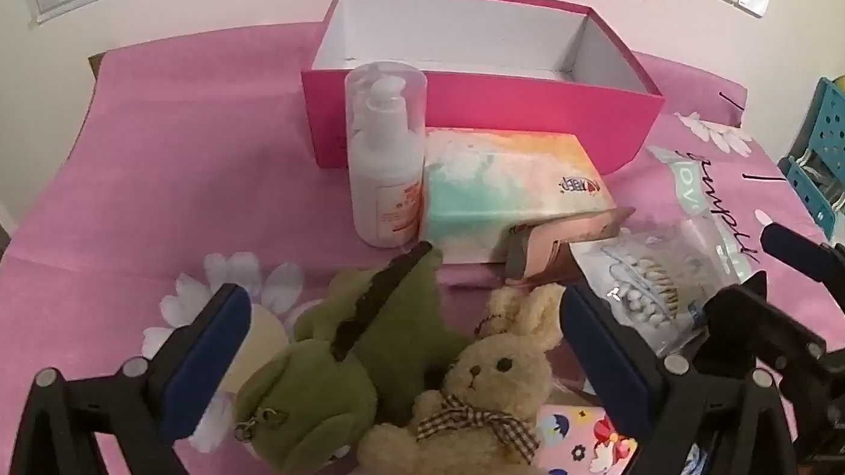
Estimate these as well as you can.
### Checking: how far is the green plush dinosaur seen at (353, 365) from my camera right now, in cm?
13.8

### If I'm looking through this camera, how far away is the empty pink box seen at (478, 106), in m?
0.248

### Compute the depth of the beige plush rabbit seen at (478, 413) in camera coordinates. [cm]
12.4

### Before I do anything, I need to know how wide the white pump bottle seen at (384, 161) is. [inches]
1.7

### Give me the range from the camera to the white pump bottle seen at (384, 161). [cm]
19.7

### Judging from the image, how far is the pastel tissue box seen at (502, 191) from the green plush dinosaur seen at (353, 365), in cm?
12.5

